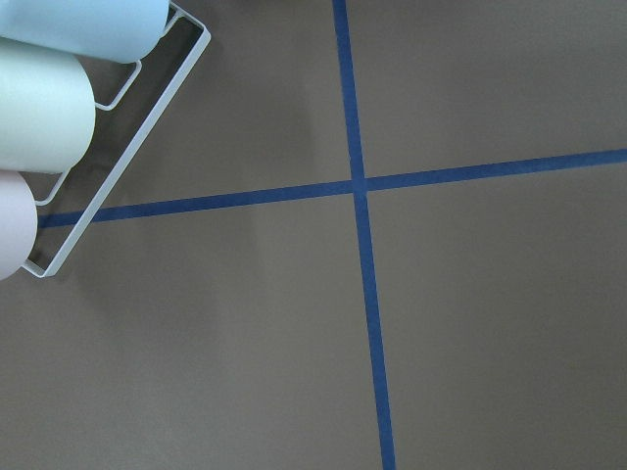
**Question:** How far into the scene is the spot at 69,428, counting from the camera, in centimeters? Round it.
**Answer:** Looks like 36 centimeters.

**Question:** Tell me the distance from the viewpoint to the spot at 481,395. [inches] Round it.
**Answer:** Roughly 13 inches from the viewpoint.

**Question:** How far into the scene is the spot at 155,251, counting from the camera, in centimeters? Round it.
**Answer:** That's 35 centimeters.

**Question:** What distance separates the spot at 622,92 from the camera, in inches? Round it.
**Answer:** Around 13 inches.

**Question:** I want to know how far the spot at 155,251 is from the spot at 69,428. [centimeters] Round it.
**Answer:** Just about 16 centimeters.

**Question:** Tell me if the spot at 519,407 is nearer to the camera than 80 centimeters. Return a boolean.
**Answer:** true

